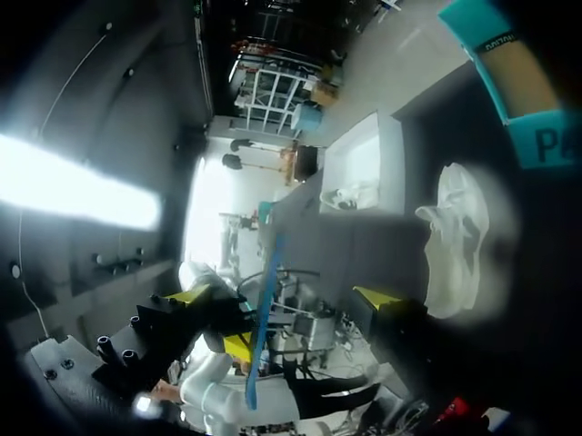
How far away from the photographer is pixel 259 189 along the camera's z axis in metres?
4.66

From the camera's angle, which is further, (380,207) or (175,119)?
(175,119)

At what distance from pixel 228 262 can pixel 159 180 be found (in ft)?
10.46

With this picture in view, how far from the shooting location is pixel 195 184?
4.35 m

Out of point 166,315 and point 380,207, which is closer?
point 166,315

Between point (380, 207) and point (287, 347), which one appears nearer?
point (380, 207)

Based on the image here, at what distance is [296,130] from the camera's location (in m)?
4.73

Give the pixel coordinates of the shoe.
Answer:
(456, 238)

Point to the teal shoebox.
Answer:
[508, 95]

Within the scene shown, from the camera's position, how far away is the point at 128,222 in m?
2.44

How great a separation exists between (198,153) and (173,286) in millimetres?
3638

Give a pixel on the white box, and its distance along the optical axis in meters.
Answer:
(364, 172), 0.646 meters

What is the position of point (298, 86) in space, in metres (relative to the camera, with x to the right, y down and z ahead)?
(0.281, -2.721, 3.261)

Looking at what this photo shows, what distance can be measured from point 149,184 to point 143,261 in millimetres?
1635

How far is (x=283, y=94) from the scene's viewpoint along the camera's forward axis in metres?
3.52

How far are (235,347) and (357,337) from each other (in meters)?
1.82

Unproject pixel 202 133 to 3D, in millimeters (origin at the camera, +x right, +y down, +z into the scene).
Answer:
(-2222, -2290, 4462)

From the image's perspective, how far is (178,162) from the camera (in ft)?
13.67

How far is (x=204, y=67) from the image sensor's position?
272.0cm

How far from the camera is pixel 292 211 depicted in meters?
1.65
